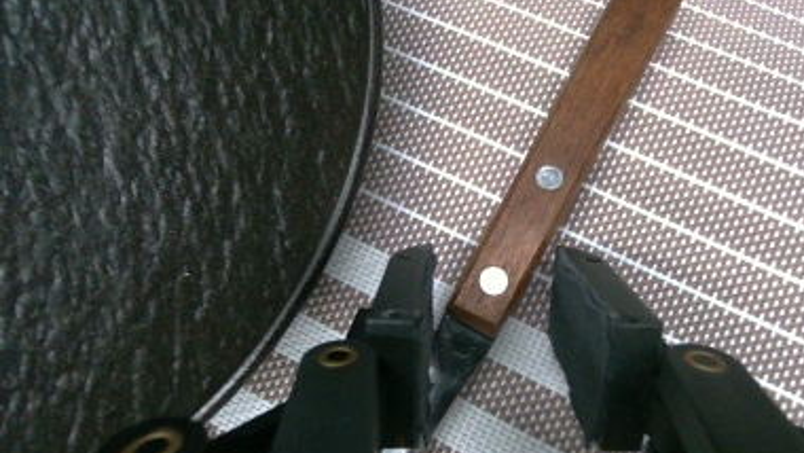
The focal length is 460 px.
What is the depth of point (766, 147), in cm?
11.7
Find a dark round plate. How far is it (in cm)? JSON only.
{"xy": [189, 106], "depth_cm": 11.9}
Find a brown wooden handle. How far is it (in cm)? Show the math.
Position in the image: (633, 24)
Edges: (536, 138), (591, 168)
Size in the image = sqrt((591 - 536)**2 + (168 - 138)**2) = 63 px
Real size ~ 1.3 cm
Depth = focal length * real size / size in the image = 460 * 1.3 / 63 = 9.5 cm
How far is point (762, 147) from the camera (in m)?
0.12
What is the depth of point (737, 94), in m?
0.12
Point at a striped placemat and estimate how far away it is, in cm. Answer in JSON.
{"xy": [737, 210], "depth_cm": 11.4}
